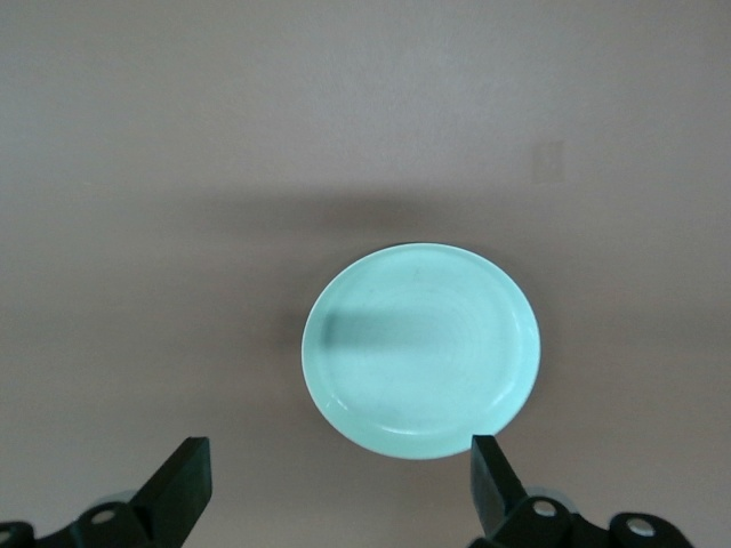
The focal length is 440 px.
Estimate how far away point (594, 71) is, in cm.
29.8
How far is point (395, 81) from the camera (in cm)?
30.2
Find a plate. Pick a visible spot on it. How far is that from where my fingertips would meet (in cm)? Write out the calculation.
Where the fingertips would meet: at (341, 446), depth: about 16.4 cm
Plate: at (423, 341), depth: about 35.8 cm
Forward = object depth - fingertip depth = 35.8 - 16.4 = 19.4 cm
Right of the fingertips: about 5.4 cm
Down from the fingertips: about -1.1 cm
Total distance = sqrt(forward^2 + right^2 + down^2) = sqrt(19.4^2 + 5.4^2 + (-1.1)^2) = 20.2 cm
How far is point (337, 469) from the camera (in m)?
0.40
